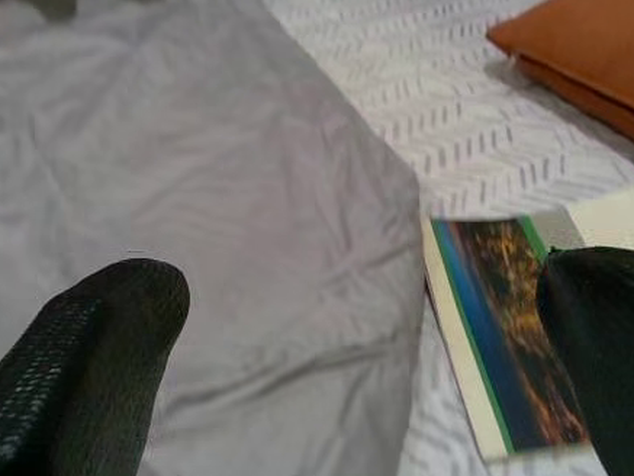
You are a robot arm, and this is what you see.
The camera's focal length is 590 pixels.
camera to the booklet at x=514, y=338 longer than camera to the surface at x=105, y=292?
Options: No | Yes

Yes

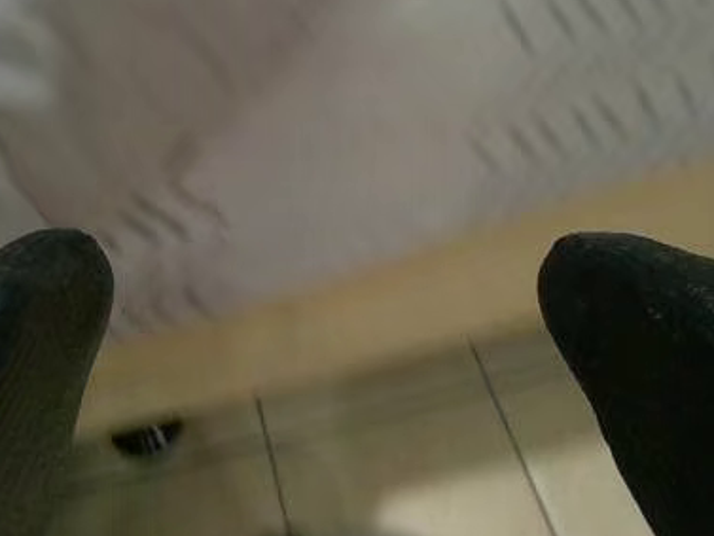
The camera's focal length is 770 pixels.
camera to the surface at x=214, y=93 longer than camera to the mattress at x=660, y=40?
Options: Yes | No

No

